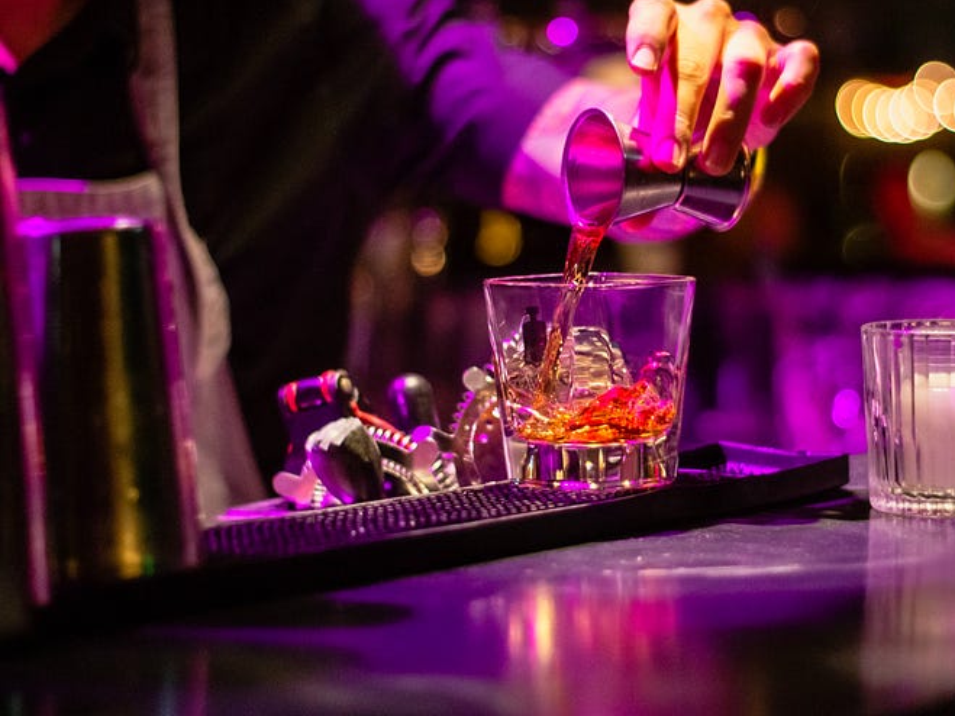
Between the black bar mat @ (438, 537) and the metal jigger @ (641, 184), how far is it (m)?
0.196 m
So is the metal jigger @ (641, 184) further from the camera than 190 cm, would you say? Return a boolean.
false
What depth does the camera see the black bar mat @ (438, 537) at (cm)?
85.9 cm
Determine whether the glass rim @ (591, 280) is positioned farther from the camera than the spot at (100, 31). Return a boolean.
false
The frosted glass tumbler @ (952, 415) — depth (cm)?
95.1 cm
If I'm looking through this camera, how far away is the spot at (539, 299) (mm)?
955 mm
